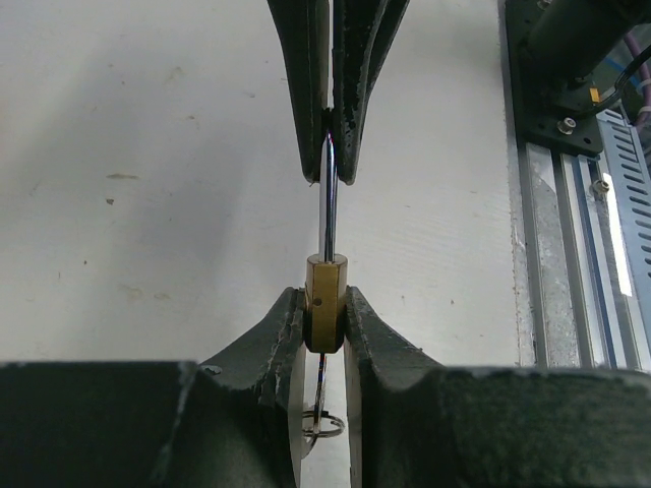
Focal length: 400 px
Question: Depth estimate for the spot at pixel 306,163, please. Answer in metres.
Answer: Around 0.117m.

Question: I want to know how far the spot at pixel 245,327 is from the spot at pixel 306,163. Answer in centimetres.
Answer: Around 10.3cm.

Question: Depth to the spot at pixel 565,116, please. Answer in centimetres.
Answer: Around 31.4cm.

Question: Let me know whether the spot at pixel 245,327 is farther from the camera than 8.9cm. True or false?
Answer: True.

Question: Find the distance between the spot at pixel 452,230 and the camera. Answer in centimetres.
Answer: Around 24.5cm.

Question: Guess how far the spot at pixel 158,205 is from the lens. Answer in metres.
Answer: Around 0.210m.

